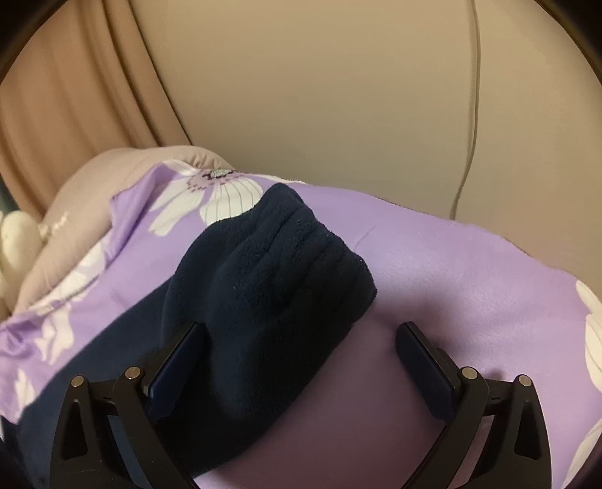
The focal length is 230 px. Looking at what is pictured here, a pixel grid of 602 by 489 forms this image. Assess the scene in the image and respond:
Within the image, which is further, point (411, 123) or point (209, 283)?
point (411, 123)

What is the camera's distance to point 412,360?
87mm

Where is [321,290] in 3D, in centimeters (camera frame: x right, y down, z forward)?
(0.9, 1.4, 10.0)

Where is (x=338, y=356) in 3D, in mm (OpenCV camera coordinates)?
(18, 47, 103)

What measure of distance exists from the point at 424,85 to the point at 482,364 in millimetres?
427

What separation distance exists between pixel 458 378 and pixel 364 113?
511 millimetres

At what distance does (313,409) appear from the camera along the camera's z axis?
3.48 inches

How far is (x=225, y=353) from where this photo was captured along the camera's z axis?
3.69 inches

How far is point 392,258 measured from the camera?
0.128 meters

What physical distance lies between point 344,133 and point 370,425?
571 mm

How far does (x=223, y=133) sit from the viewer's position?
818mm

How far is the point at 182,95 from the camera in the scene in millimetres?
769

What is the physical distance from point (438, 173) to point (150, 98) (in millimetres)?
1257

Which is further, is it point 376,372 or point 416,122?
point 416,122

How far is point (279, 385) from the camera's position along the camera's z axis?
0.289 feet

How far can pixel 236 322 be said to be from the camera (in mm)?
96

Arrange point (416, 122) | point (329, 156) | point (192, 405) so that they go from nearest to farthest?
point (192, 405), point (416, 122), point (329, 156)

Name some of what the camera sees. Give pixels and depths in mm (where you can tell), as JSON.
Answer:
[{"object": "purple blanket", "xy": [470, 285], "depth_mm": 104}, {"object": "cable", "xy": [476, 112]}, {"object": "curtain", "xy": [75, 94]}]
